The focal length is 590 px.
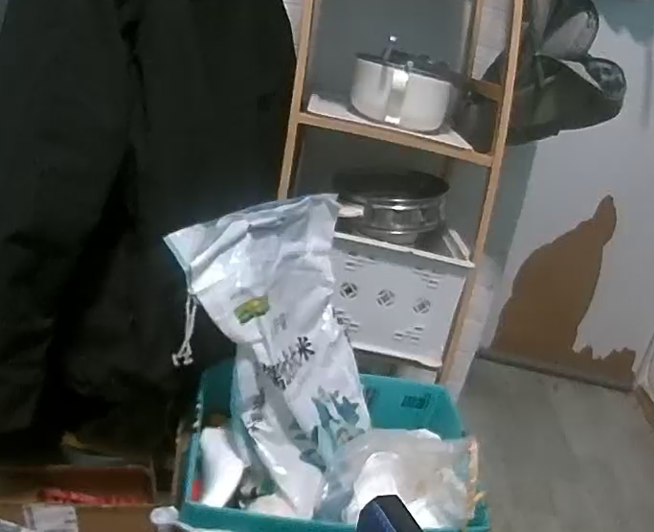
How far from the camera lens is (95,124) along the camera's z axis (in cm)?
56.6

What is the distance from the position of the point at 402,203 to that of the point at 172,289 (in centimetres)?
40.8

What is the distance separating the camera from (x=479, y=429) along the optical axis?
143.0cm

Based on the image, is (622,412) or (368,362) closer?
(368,362)

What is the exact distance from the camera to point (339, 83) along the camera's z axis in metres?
1.036

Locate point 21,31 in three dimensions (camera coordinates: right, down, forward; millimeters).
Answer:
(-294, -255, 518)

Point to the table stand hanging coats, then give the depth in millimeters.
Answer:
(79, 112), 554 millimeters

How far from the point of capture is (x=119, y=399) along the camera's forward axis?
0.701m

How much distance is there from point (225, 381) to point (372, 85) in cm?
45.9

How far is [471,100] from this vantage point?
92.4 centimetres

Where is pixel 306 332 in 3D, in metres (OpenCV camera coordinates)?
(-0.024, 0.080, 0.718)

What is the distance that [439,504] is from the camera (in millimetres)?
625

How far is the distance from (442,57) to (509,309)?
0.928m

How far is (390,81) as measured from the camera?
792 mm

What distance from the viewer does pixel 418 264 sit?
805 millimetres

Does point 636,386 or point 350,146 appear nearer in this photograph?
point 350,146

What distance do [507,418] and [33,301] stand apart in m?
1.277

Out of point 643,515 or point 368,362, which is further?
point 643,515

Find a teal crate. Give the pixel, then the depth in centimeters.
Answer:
(415, 414), 82.6 centimeters
